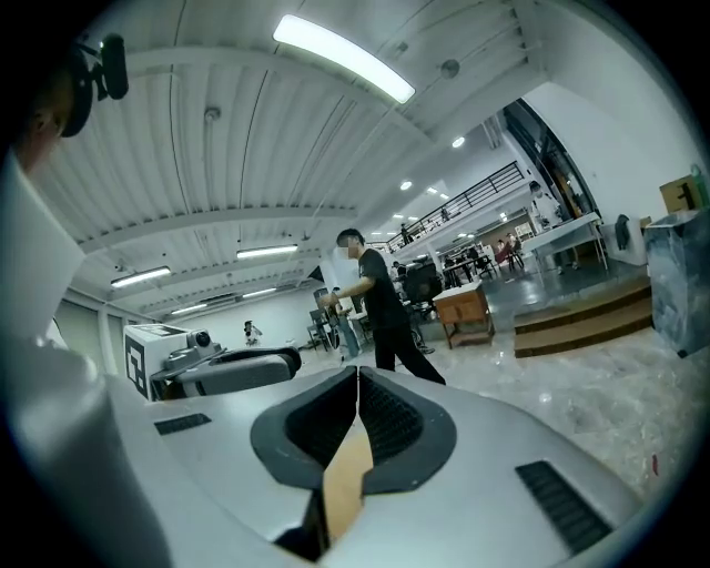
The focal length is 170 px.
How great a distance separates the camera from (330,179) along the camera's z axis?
2.27m

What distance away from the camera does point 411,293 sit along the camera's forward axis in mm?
3562

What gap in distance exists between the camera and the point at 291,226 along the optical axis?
10.324 ft

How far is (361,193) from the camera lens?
2879 mm

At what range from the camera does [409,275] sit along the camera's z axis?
3737 millimetres

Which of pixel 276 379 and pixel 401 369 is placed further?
pixel 401 369

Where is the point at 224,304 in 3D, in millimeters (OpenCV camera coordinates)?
(-3913, 583, 4171)

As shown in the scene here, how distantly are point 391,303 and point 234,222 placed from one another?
2410mm

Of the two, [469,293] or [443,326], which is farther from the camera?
[443,326]

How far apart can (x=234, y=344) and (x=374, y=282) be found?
16.143ft

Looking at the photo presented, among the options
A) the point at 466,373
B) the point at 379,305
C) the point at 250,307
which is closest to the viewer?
the point at 379,305

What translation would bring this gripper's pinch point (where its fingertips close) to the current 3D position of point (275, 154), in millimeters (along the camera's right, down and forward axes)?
(-941, -1562, 1436)

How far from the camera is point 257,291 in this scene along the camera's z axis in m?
4.56

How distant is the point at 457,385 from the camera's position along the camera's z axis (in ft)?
4.42

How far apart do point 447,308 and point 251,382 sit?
2329 millimetres

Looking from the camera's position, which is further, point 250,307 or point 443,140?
point 250,307

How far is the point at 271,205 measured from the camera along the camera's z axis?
233.7 cm

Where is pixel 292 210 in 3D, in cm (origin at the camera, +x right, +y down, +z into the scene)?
(-106.3, -121.8, 250.4)

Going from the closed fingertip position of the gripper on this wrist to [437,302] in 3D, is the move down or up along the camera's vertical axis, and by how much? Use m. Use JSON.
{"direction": "down", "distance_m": 0.184}

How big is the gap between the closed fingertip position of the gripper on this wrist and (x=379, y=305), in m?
1.09

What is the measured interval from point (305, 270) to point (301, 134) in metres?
3.84

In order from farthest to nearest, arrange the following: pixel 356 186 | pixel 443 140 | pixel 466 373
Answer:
1. pixel 356 186
2. pixel 443 140
3. pixel 466 373

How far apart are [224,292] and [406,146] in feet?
18.22

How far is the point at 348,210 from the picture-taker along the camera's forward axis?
3.22 m

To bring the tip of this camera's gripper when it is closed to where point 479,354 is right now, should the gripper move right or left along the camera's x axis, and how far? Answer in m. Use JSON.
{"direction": "right", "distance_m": 1.458}

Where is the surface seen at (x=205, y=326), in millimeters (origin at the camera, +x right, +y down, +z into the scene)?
(-4373, 1211, 3785)

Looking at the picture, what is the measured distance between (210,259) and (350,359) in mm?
3746
